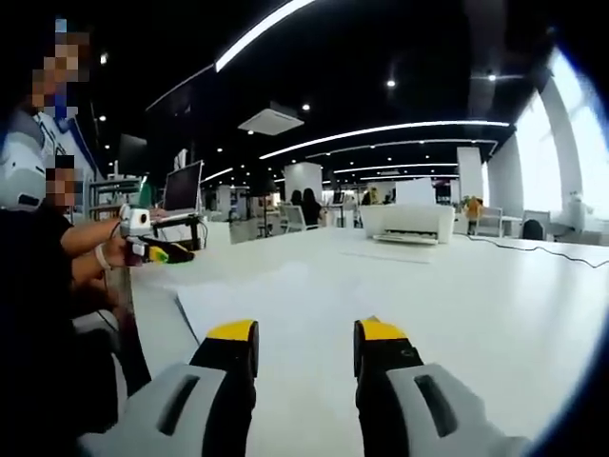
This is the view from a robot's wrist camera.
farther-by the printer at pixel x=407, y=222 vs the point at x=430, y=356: 63cm
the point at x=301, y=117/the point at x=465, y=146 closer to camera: The point at x=301, y=117
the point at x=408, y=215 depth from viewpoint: 75cm
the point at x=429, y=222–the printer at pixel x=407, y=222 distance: 10cm
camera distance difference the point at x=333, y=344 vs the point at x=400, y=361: 14cm
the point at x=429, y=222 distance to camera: 70cm
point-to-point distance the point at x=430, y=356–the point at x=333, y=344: 11cm
